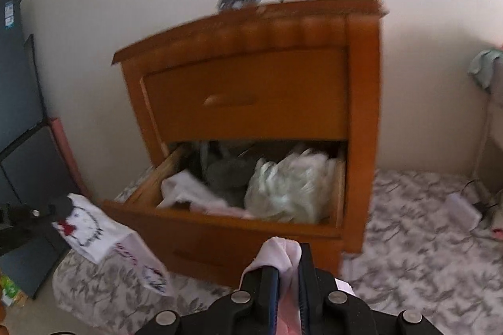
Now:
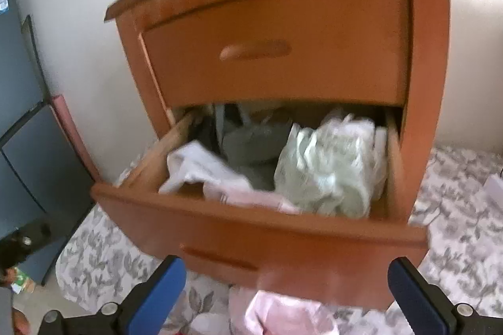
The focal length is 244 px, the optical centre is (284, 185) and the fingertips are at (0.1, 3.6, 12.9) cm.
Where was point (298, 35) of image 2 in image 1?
[263, 87]
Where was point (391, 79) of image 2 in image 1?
[335, 120]
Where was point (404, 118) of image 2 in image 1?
[348, 151]
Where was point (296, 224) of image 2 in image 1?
[248, 225]
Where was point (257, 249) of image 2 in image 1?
[223, 246]
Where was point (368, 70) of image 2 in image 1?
[316, 114]
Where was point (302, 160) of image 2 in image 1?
[264, 185]
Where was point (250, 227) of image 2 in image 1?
[218, 228]
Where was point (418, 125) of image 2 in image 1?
[360, 156]
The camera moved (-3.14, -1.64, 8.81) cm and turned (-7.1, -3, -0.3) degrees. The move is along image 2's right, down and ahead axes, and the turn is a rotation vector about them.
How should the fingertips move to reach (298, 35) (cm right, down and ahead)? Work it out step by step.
Same point in image 1: (263, 87)
Lens distortion: too large to triangulate
Depth by eye ~ 25.0 cm
Right of the camera ~ 1.7 cm
Down from the camera ~ -18.0 cm
From the fingertips = (right, down, depth) - fingertips = (1.7, -18.0, 25.0) - (0.1, 3.6, 12.9) = (1.6, -21.6, 12.1) cm
Between the fingers? no
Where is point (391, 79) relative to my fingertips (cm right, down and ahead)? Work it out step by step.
Same point in image 1: (335, 120)
Lens distortion: too large to triangulate
Depth by eye ~ 25.6 cm
Right of the camera ~ 13.1 cm
Down from the camera ~ -13.0 cm
From the fingertips = (right, down, depth) - fingertips = (13.1, -13.0, 25.6) - (0.1, 3.6, 12.9) = (13.0, -16.6, 12.7) cm
Between the fingers? no
